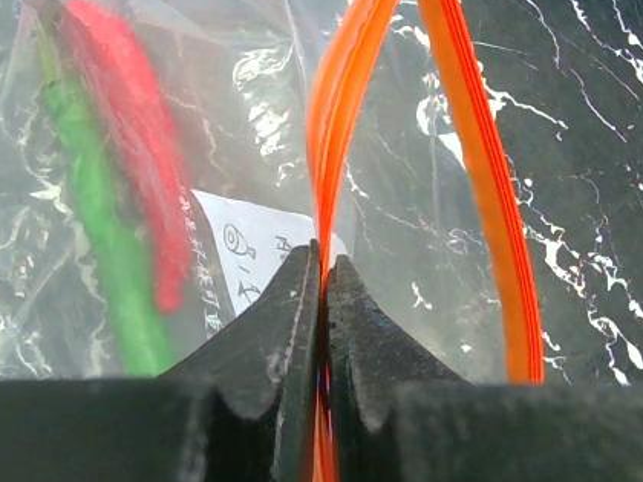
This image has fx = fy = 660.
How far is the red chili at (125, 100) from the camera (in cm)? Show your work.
Actual size ~ 14.2 cm
Endpoints: (92, 3), (186, 277)
Size in pixels = sqrt((186 - 92)**2 + (277 - 3)**2) = 290 px
Depth = focal length * actual size / size in pixels = 660 * 14.2 / 290 = 32.3 cm
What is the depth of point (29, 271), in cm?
29.5
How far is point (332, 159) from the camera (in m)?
0.148
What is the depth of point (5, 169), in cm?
30.2
